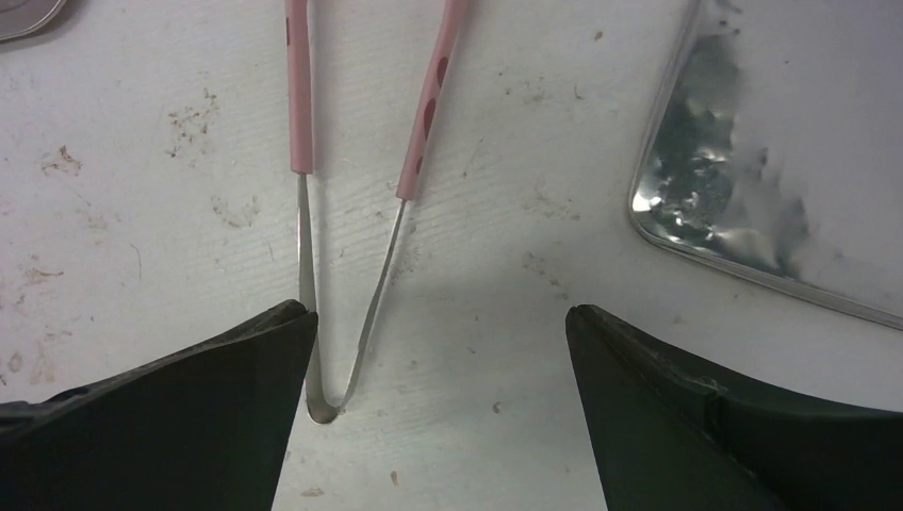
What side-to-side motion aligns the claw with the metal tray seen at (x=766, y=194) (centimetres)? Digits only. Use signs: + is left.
-15.3
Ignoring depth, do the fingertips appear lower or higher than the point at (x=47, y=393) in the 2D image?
higher
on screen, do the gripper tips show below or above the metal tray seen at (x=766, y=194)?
below
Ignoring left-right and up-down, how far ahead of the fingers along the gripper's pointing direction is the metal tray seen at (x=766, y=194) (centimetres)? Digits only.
7.8
